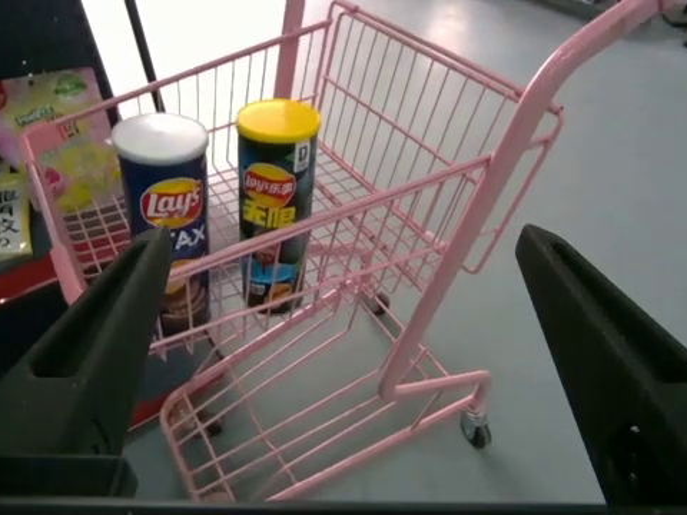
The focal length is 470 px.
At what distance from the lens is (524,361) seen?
1.20 m

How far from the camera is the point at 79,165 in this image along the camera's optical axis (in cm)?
66.1

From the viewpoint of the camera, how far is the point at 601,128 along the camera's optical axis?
2.00 metres

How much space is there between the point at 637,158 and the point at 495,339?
1.14 meters

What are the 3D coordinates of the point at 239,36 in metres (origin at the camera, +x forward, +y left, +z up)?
(2.389, 0.542, 1.141)

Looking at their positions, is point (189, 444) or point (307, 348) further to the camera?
point (307, 348)

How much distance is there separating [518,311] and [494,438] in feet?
1.19

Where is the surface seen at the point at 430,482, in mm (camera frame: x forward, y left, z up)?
(995, -176, -471)

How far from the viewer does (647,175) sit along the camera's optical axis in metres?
1.82

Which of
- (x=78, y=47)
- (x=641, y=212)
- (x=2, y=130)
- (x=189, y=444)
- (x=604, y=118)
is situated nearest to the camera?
(x=2, y=130)

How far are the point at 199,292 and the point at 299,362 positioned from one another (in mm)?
711

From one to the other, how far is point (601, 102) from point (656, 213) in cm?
72.1

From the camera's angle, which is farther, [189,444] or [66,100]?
[189,444]

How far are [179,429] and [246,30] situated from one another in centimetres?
218.0

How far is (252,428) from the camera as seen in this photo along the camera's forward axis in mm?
974

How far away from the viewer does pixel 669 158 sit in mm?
1898

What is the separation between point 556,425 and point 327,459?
1.737 feet

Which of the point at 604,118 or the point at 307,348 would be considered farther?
the point at 604,118

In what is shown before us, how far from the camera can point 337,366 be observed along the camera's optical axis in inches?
43.64

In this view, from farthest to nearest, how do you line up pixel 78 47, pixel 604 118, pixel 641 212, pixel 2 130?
pixel 604 118, pixel 641 212, pixel 78 47, pixel 2 130

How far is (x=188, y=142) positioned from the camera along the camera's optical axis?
0.32 meters

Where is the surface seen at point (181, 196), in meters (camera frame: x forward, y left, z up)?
(0.329, 0.117, 0.043)

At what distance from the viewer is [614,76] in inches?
91.26
